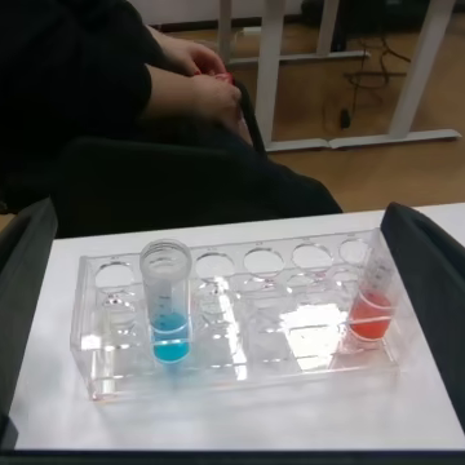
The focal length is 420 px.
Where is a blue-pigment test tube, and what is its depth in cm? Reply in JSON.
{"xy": [165, 253], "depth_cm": 25.0}
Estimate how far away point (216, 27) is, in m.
3.02
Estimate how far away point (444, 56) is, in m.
2.43
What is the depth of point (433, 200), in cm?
151.8
